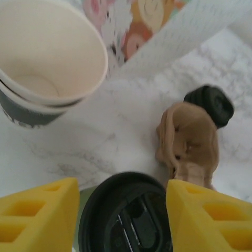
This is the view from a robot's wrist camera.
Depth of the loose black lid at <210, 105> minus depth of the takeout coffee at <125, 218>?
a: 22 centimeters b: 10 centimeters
a: 22 centimeters
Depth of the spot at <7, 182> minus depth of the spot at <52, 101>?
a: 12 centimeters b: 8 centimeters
b: 8 centimeters
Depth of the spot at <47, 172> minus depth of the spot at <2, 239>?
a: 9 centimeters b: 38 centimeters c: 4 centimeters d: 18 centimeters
d: 18 centimeters
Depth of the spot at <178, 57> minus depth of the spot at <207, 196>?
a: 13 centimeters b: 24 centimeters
b: 24 centimeters
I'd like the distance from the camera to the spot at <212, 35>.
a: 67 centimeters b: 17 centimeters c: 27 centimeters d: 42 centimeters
c: 27 centimeters
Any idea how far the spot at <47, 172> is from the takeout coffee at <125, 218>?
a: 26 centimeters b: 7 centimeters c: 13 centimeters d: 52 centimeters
c: 13 centimeters
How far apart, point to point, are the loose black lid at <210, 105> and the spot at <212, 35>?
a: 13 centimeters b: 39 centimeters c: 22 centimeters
a: 13 centimeters
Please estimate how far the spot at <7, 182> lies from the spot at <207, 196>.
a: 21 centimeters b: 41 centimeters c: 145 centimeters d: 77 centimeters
a: 21 centimeters
